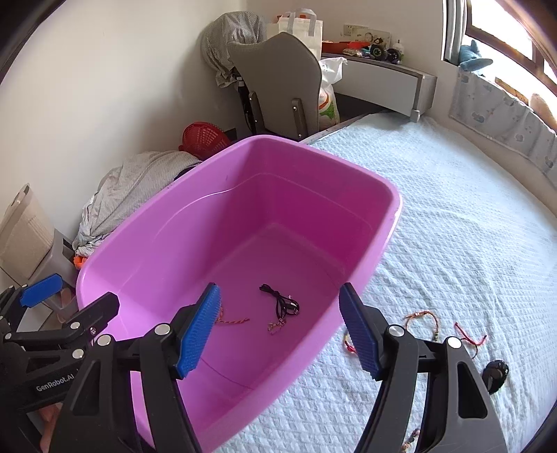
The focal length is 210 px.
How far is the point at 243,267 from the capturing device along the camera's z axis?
38.3cm

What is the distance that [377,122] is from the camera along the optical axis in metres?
0.720

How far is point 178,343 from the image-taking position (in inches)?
2.76

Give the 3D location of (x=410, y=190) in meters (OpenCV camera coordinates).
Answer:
(0.345, -0.124, 0.481)

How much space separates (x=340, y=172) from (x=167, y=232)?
0.825 feet

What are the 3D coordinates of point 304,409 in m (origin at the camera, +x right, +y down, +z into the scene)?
(0.036, 0.247, 0.233)

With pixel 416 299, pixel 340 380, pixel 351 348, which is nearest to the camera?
pixel 340 380

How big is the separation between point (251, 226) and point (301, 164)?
16.6 centimetres

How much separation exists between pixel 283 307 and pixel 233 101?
1298 millimetres

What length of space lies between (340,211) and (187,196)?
22.2cm

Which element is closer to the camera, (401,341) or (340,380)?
(401,341)

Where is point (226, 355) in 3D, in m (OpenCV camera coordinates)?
(-0.083, 0.183, 0.291)

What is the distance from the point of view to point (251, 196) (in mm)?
372

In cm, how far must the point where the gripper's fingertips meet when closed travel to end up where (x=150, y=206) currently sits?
21.2

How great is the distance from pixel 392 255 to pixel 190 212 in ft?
1.205

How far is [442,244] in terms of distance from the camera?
0.379m

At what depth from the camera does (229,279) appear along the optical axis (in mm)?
371

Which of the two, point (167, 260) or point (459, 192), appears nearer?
point (167, 260)

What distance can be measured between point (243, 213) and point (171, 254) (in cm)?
14.7

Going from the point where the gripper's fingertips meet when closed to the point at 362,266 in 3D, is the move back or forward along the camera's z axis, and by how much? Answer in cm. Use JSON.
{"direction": "forward", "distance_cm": 3.7}

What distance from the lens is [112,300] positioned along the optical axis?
0.113 meters

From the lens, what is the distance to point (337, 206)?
0.303m

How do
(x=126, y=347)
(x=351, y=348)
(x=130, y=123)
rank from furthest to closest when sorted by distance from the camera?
(x=130, y=123), (x=351, y=348), (x=126, y=347)

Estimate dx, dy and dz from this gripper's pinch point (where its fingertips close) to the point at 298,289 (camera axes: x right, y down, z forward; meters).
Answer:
(0.031, 0.050, 0.223)

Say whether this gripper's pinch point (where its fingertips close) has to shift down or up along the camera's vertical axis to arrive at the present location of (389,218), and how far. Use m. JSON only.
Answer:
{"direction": "up", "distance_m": 0.056}

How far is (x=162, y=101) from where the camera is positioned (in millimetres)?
846

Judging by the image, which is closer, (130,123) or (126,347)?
(126,347)
